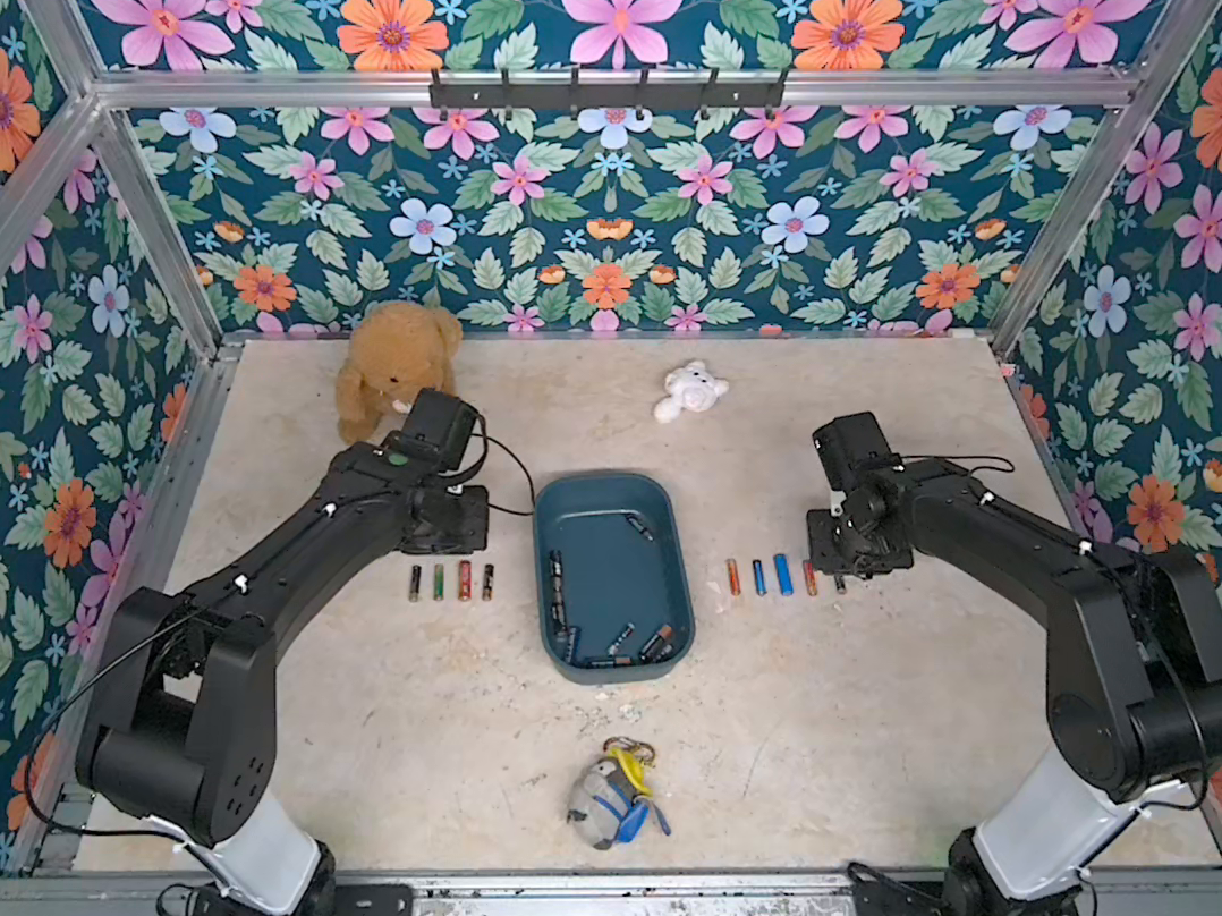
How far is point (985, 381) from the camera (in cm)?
119.1
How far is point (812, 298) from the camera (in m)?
1.221
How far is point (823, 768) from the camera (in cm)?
85.3
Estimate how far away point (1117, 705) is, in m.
0.474
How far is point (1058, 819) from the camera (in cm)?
56.9
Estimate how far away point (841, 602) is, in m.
0.966
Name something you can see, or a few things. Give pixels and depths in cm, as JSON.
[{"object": "teal plastic storage box", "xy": [614, 579], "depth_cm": 97.5}, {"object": "small white plush bunny", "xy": [689, 387], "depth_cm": 111.9}]
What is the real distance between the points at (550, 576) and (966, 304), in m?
0.752
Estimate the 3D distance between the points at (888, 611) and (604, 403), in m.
0.444
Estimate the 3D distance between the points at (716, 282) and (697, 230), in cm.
9.9
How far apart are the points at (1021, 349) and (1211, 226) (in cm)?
37.6
